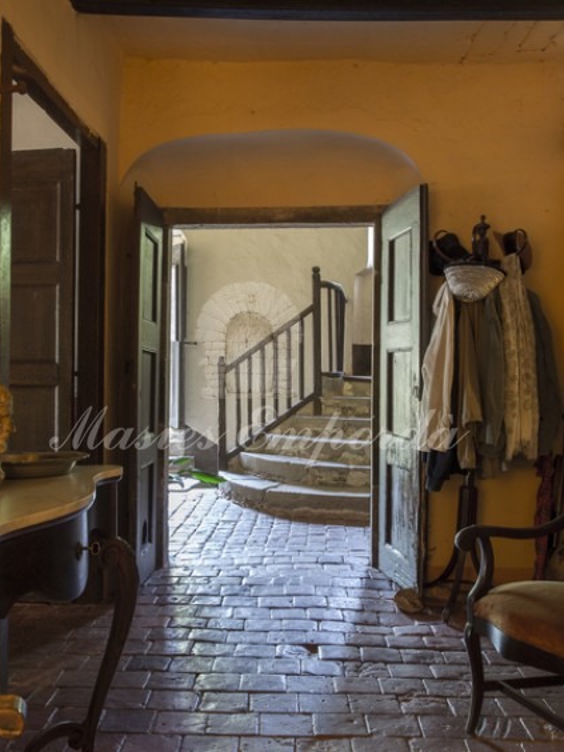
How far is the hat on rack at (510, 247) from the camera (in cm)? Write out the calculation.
Endpoints: (505, 232), (526, 272)
Actual size ≈ 25.4 cm
Apparent size = √((526 - 505)² + (272 - 232)²) = 45 px
Focal length ≈ 700 px
Depth = focal length × actual size / apparent size = 700 × 25.4 / 45 = 395.1 cm
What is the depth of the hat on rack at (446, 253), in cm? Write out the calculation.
Endpoints: (442, 230), (442, 276)
Actual size ≈ 25.6 cm
Apparent size = 276 - 230 = 46 px
Depth = focal length × actual size / apparent size = 700 × 25.6 / 46 = 389.6 cm
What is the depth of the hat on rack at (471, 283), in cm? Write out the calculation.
Endpoints: (444, 276), (503, 276)
Actual size ≈ 30.8 cm
Apparent size = 503 - 444 = 59 px
Depth = focal length × actual size / apparent size = 700 × 30.8 / 59 = 365.4 cm
